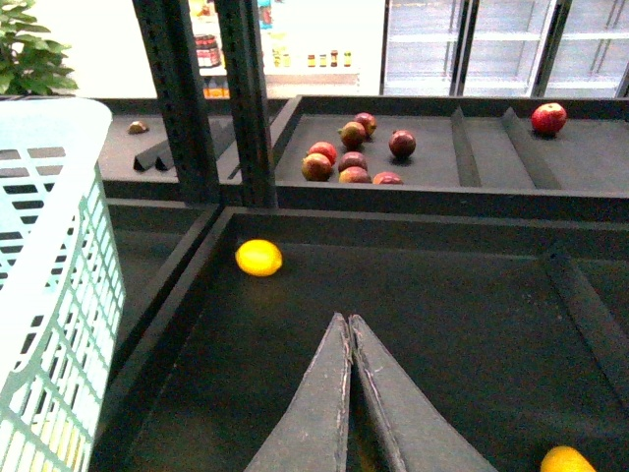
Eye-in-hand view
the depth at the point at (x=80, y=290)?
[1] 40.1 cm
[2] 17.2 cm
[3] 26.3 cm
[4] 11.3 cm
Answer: [3]
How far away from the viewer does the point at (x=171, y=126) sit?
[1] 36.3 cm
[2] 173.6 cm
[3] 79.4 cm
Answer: [3]
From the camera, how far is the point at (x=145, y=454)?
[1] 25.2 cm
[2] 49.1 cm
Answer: [2]
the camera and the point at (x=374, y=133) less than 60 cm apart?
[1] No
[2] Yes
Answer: [1]
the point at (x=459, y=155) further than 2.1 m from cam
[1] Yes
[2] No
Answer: [2]
